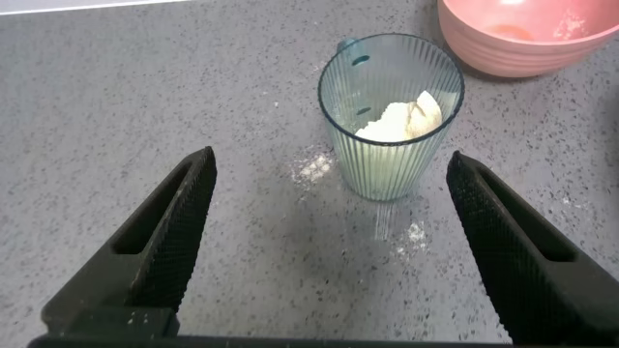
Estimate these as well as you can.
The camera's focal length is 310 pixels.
Please identify which of the spot at pixel (573, 79) and the cup is nearest the camera.

The cup is nearer.

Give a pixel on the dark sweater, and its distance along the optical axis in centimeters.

I don't see the dark sweater anywhere in the frame.

